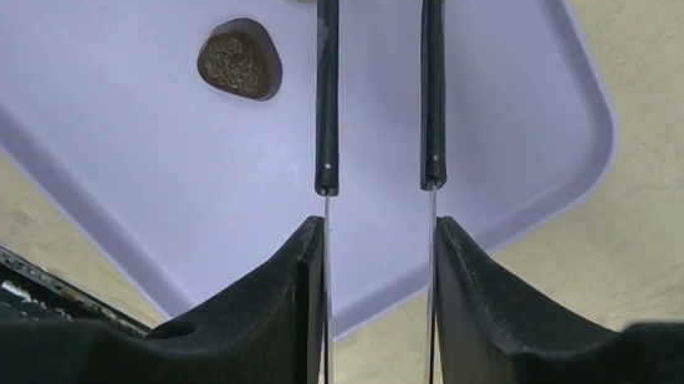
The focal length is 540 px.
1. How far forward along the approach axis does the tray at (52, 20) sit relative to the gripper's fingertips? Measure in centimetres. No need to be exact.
~9 cm
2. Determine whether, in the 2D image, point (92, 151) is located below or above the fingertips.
above
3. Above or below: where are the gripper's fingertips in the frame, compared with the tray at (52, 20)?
below
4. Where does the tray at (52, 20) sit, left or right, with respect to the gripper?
left
